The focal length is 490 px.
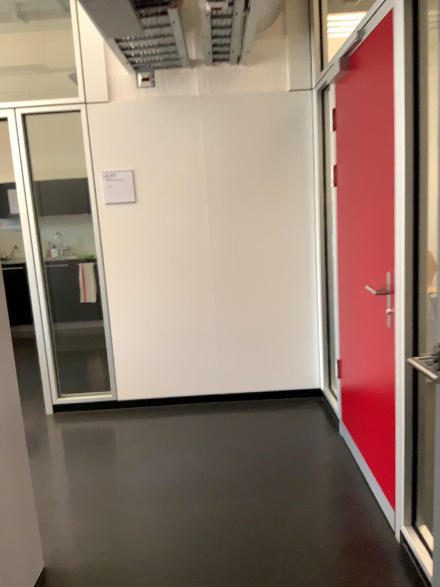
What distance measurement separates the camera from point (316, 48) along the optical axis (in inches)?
124

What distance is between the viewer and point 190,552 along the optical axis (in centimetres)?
206

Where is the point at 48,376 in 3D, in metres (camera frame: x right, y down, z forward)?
(-1.25, 0.61, 3.56)

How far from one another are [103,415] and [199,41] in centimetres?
262

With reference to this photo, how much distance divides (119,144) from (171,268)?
90 cm

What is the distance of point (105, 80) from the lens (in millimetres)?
3203

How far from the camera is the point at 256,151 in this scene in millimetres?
3324

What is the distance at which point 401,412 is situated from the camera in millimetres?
1939

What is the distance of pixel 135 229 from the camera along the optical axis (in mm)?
3404

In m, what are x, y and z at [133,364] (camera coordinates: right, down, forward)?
(-0.64, 0.53, 3.58)

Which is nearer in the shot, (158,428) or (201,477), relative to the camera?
(201,477)

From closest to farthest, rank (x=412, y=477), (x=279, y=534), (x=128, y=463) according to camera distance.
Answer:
(x=412, y=477), (x=279, y=534), (x=128, y=463)

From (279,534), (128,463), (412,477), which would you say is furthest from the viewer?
(128,463)

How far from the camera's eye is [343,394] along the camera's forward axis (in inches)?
110

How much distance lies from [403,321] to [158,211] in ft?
6.56

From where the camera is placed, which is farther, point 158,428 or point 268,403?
point 268,403

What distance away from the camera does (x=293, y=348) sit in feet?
11.7

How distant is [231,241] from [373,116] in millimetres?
1548

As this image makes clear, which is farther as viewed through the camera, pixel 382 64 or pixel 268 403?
pixel 268 403

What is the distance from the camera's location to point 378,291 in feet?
6.96

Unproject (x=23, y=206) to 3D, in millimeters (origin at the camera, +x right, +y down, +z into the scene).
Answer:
(-1353, -583, 3363)

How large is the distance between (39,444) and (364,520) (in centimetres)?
203

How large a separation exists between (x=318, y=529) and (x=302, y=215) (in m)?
2.02
